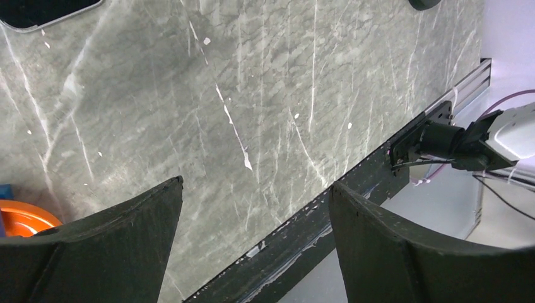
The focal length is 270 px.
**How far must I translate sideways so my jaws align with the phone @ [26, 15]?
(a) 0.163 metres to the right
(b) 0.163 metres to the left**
(b) 0.163 metres to the left

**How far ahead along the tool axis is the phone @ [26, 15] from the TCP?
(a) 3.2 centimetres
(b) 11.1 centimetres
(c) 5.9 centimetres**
(b) 11.1 centimetres

